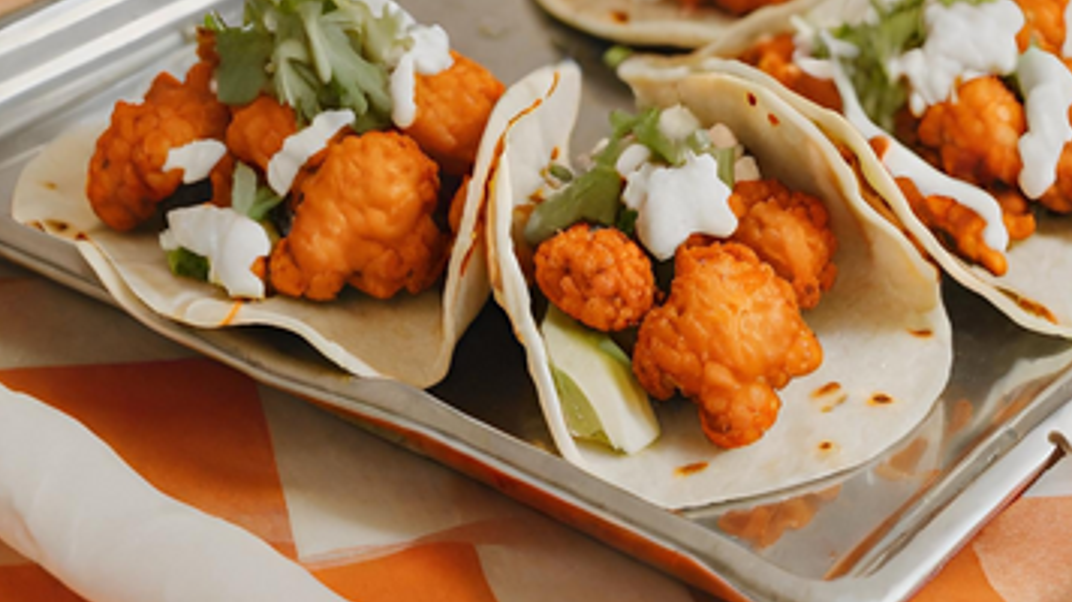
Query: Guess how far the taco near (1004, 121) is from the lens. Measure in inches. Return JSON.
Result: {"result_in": 27.7}
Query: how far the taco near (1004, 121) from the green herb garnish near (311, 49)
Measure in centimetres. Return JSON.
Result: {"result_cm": 17.6}
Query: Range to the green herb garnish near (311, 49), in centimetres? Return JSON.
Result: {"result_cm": 68.0}
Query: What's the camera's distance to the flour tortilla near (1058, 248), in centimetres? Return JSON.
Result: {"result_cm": 70.9}
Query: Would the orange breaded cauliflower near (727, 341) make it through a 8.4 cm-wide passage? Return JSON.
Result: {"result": true}
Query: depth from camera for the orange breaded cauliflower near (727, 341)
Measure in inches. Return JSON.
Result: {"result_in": 24.9}
